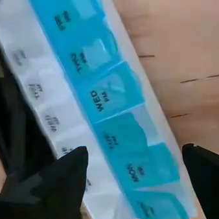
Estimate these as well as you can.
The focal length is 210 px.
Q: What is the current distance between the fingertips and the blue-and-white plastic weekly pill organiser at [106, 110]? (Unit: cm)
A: 5.2 centimetres
